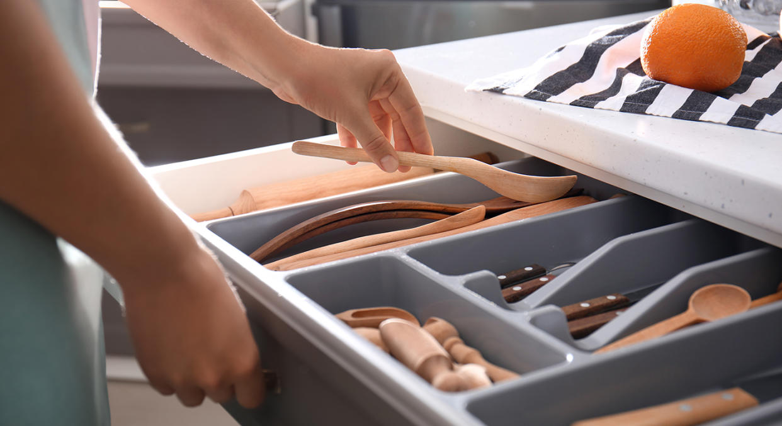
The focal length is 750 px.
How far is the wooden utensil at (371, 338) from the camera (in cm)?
57.3
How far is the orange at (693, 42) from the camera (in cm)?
77.2
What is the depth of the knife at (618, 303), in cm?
65.4
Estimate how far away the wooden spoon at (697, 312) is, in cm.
59.8
